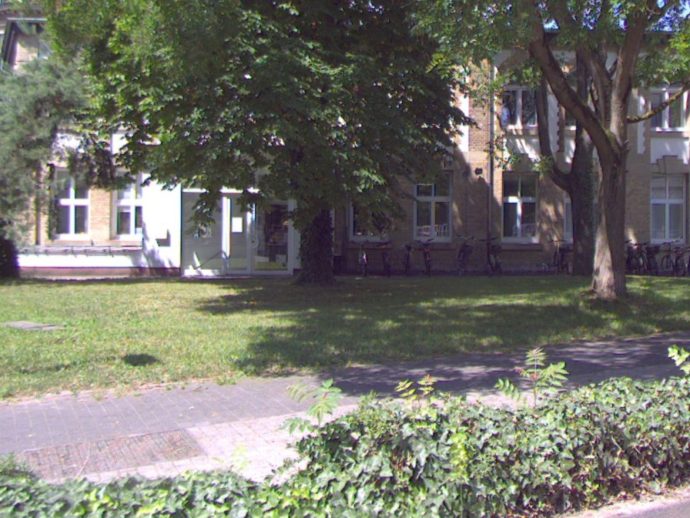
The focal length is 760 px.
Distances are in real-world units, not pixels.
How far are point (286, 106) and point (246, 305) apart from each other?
3042mm

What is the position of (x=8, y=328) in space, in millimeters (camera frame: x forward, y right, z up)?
(9602, -4043, -801)

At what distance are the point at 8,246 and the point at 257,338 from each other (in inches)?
551

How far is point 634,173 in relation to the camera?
24472mm

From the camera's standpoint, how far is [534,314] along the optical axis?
10390mm

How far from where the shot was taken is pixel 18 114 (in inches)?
708

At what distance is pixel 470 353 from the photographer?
25.5 ft

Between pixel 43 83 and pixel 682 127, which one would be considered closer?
pixel 43 83

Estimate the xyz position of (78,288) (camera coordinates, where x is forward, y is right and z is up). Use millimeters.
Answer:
(15410, -5194, -550)

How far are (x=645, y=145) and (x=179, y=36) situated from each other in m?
19.8

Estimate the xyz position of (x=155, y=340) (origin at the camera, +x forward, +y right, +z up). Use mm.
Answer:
(8598, -2069, -851)

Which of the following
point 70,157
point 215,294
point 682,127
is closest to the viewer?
point 215,294

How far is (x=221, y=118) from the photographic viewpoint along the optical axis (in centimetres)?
1117

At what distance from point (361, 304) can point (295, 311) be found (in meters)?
1.29

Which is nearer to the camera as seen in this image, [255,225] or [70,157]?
[70,157]

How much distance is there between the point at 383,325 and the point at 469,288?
4.90m

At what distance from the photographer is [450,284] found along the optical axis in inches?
590

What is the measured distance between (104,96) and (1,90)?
2442mm

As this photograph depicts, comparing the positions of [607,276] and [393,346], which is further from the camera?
[607,276]

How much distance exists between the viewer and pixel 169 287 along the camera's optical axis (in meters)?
16.3

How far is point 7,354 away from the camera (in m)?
7.83

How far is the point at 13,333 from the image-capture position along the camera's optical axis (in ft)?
30.5

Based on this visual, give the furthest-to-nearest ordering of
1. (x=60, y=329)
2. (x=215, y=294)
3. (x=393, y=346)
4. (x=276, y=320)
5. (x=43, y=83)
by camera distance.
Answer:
(x=43, y=83) > (x=215, y=294) > (x=276, y=320) > (x=60, y=329) > (x=393, y=346)
